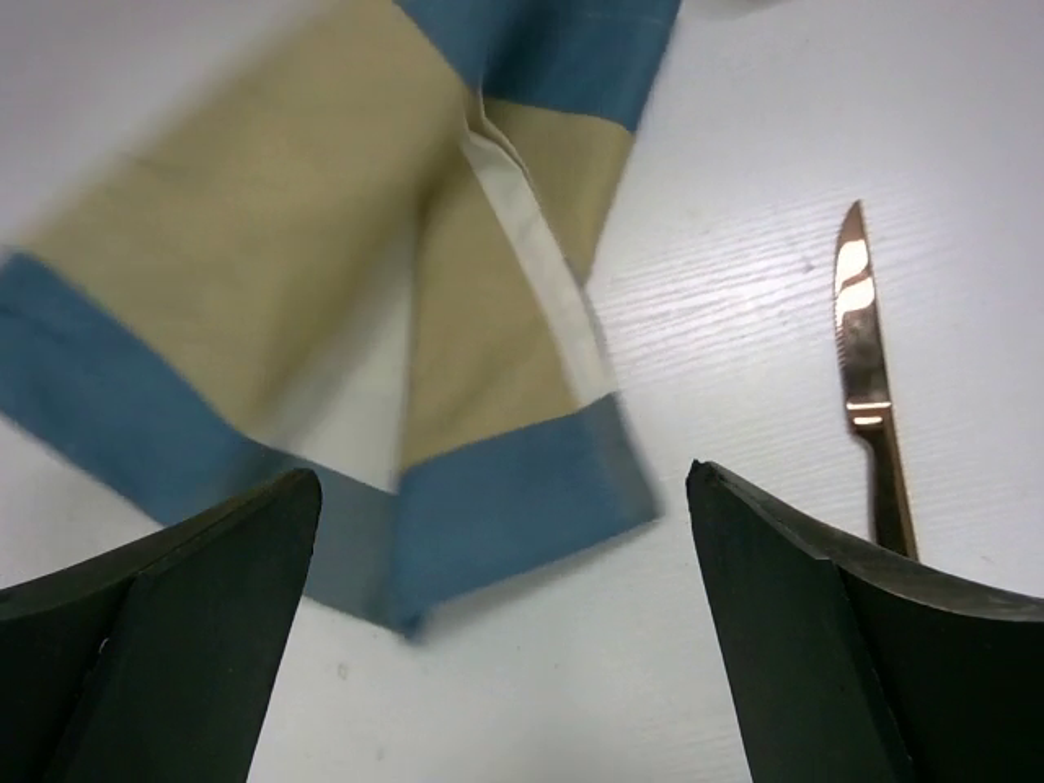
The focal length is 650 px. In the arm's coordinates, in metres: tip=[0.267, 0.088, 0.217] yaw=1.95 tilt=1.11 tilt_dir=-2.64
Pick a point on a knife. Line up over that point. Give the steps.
Knife: at (860, 351)
Where the gripper would land: (605, 513)
Error right in the image ≈ 0.127 m
Error up in the image ≈ 0.074 m
Image right, in the arm's axes = (cos(yaw), sin(yaw)) = (cos(1.95), sin(1.95)) = (-0.370, 0.929)
Image up, in the arm's axes = (-sin(yaw), cos(yaw)) = (-0.929, -0.370)
Move = error right × image right + error up × image up = 0.127 × (-0.370, 0.929) + 0.074 × (-0.929, -0.370) = (-0.116, 0.091) m
Target = tip + move = (0.267, 0.088) + (-0.116, 0.091) = (0.151, 0.179) m
Length of the move = √((-0.116)² + 0.091²) = 0.147 m
Lined up before the move (within 0.02 m)? 0.147 ≥ 0.02, so no
